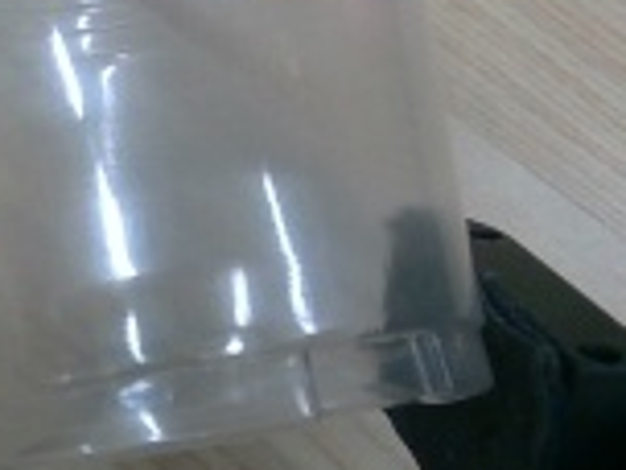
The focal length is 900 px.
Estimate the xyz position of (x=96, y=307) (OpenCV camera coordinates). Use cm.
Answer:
(-1.7, 0.6, 6.9)

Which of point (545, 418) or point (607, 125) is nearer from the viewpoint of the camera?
point (545, 418)

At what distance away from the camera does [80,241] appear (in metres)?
0.070

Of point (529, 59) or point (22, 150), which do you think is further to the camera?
point (529, 59)

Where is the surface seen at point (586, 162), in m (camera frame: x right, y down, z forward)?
(0.047, -0.013, 0.177)

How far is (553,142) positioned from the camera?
0.576ft

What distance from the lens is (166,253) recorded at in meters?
0.071

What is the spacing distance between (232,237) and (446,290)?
0.80 inches

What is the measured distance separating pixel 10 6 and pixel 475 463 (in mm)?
59

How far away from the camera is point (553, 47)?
7.09 inches

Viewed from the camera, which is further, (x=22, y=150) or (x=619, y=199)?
(x=619, y=199)

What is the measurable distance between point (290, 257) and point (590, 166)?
115 mm

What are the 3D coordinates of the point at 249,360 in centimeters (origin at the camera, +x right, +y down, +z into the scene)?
(-0.5, 1.0, 7.2)

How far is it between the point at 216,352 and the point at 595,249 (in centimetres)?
11.6

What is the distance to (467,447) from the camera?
9.0 centimetres

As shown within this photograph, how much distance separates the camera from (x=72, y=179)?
7.0 centimetres

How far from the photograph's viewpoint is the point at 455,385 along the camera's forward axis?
0.266ft

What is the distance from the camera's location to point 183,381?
7.0 centimetres

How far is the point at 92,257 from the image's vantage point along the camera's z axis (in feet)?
0.229

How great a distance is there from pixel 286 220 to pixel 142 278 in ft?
0.041

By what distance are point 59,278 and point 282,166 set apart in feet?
0.066
